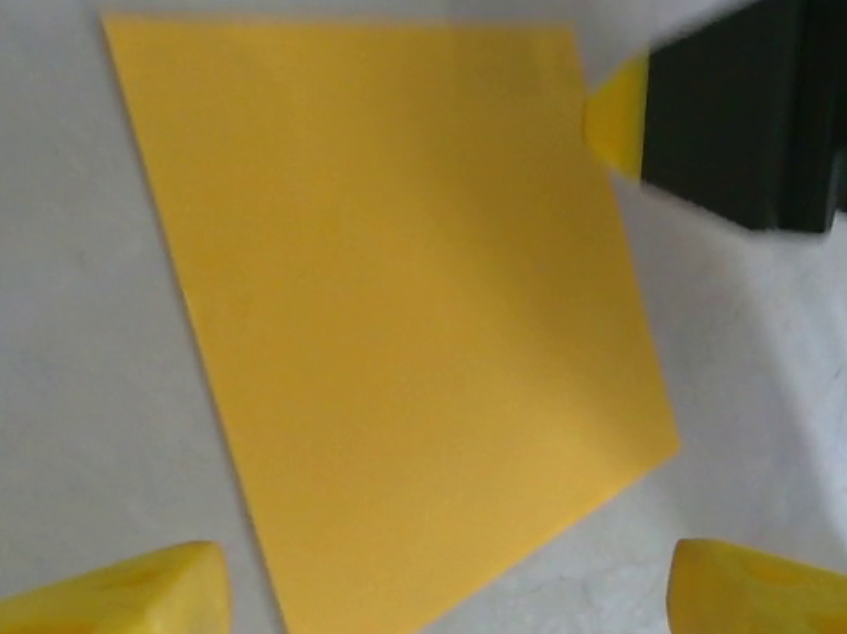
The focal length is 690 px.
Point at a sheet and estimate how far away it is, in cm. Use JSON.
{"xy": [399, 300], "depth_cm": 22.2}
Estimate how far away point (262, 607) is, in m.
0.183
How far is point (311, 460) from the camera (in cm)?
19.7
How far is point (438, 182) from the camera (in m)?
0.238
